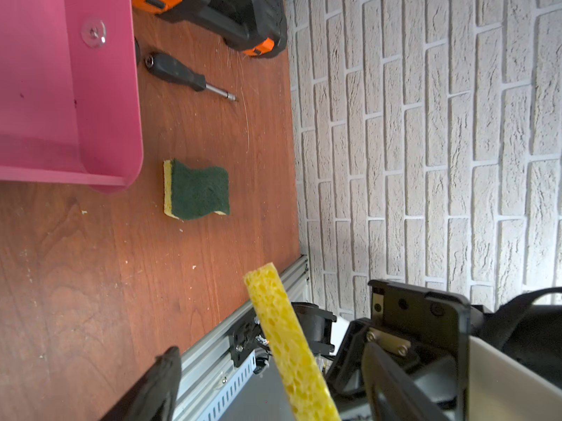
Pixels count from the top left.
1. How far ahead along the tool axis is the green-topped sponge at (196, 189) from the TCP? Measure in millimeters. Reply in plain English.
Along where the gripper points, the separation between its tips and the green-topped sponge at (196, 189) is 242 mm.
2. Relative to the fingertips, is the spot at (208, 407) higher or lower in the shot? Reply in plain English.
The spot at (208, 407) is lower in the shot.
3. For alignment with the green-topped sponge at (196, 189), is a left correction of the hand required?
Yes
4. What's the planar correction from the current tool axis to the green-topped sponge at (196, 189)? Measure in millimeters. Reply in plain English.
The alignment correction needed for the green-topped sponge at (196, 189) in the end effector's frame is 106 mm left and 26 mm down.
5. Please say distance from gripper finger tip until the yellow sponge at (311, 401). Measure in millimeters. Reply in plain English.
Right now, the yellow sponge at (311, 401) is 25 mm from the gripper tips.
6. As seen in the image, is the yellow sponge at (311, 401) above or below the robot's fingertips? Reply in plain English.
In the image, the yellow sponge at (311, 401) is below the robot's fingertips.
